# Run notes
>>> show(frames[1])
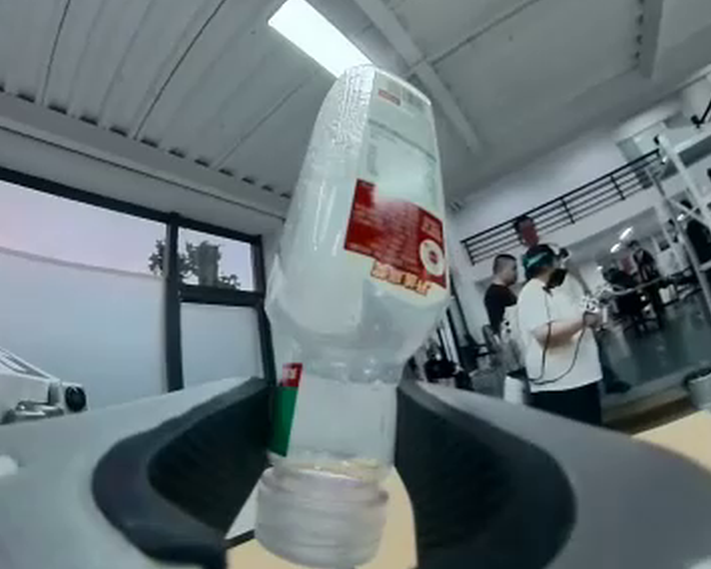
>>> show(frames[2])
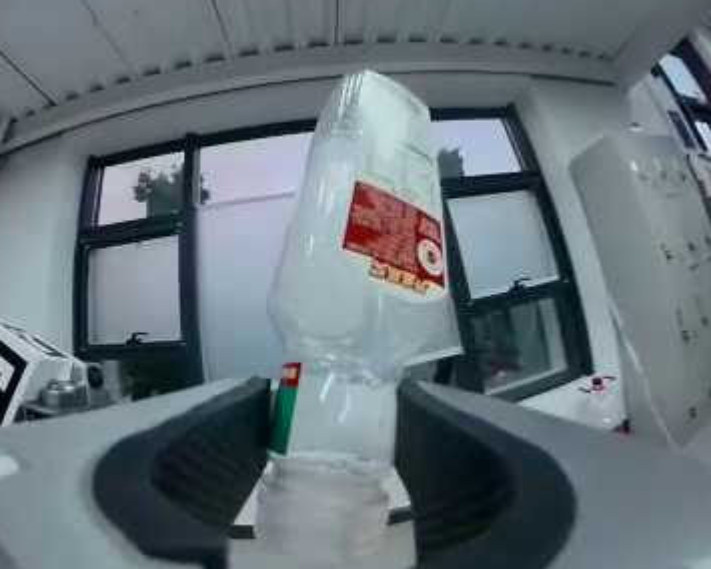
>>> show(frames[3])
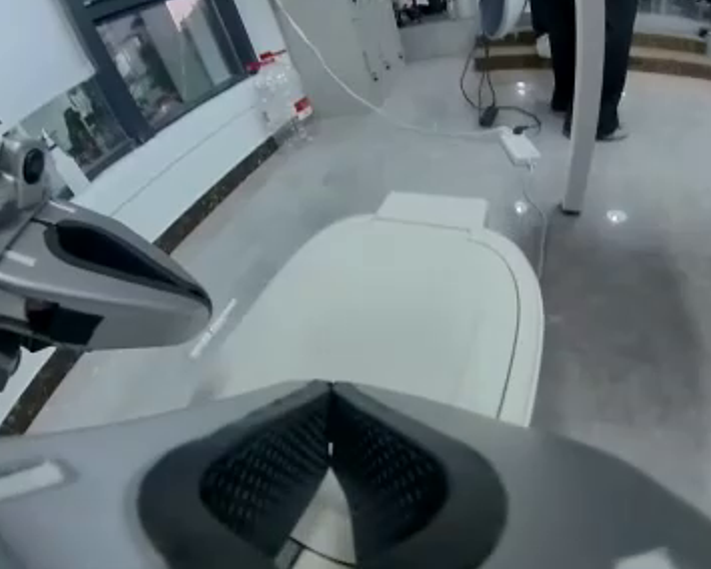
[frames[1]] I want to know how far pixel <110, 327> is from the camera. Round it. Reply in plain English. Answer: Seen from the camera, pixel <110, 327> lies at a depth of 1.8 m.
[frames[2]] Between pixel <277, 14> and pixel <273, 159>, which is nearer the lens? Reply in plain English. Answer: Of pixel <273, 159> and pixel <277, 14>, nearest the camera position is pixel <277, 14>.
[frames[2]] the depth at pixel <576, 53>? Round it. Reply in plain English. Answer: The depth of pixel <576, 53> is 1.9 m.
